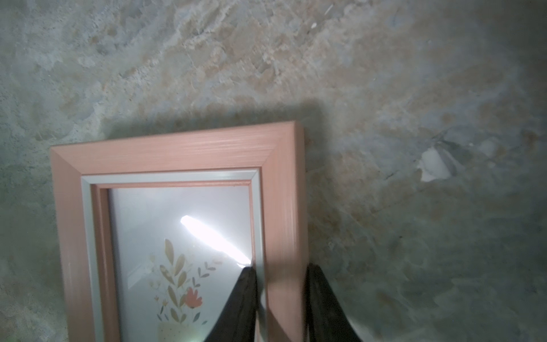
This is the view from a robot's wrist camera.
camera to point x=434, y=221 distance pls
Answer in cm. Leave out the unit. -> 8
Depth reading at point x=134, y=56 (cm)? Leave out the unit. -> 12
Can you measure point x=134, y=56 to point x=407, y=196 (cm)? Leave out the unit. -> 16
